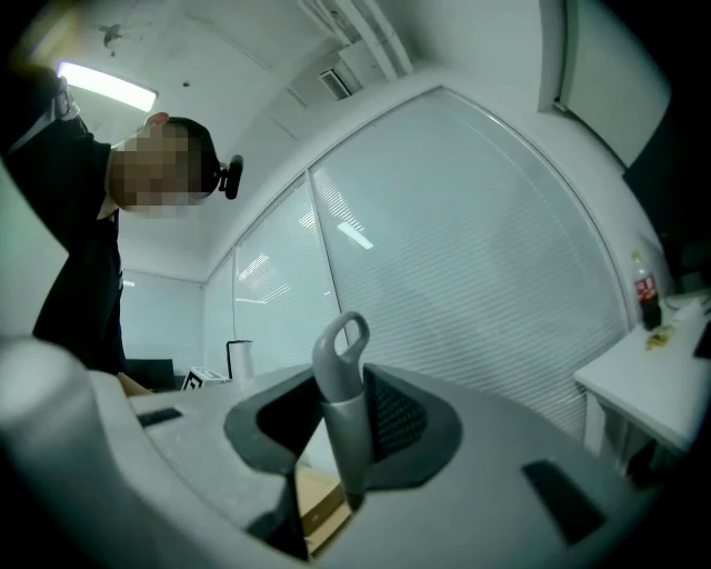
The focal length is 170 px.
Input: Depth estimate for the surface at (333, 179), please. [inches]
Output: Maybe 37.6 in.
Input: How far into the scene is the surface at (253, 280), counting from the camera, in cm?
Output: The camera is 125.3 cm from the surface at (253, 280).
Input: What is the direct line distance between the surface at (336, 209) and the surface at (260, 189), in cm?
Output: 121.0 cm or so.
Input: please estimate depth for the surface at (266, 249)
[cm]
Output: About 122.9 cm from the camera.
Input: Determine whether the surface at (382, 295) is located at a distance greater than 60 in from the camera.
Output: no
